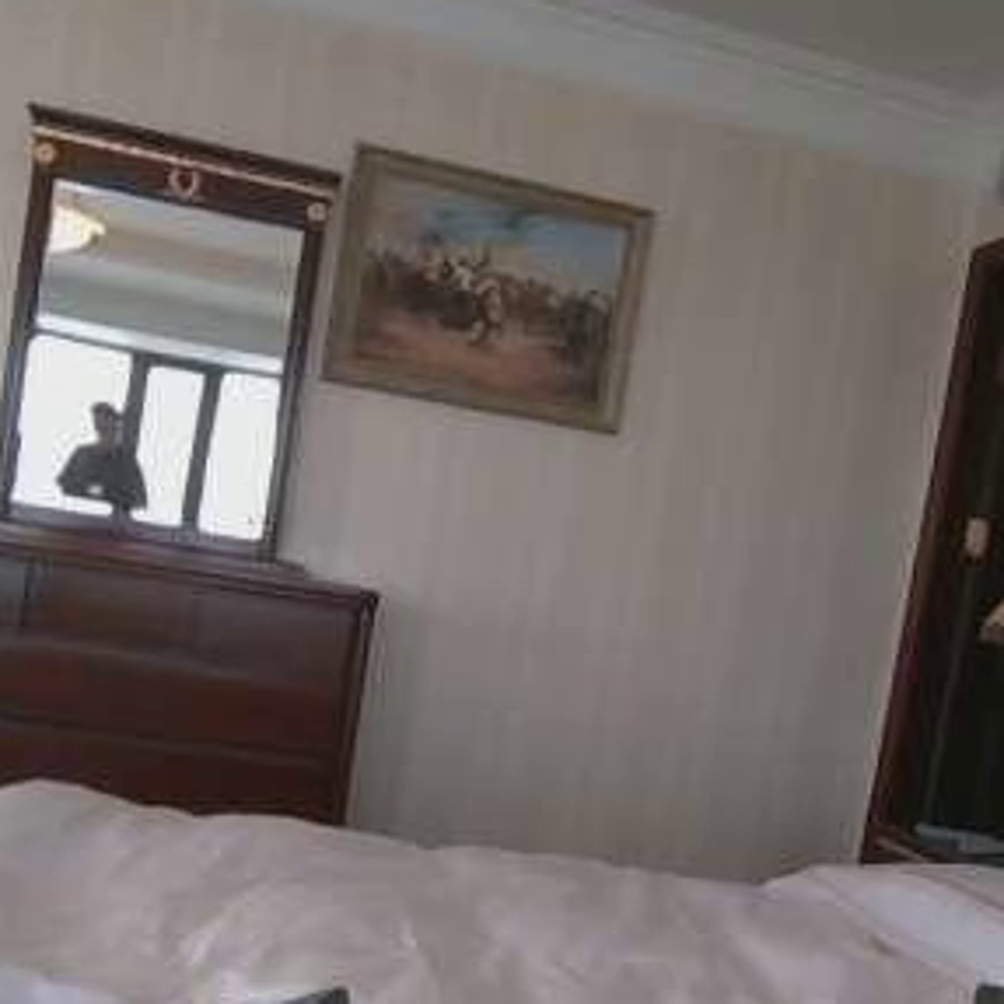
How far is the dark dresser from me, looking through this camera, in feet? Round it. About 10 feet
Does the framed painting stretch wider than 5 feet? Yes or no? No
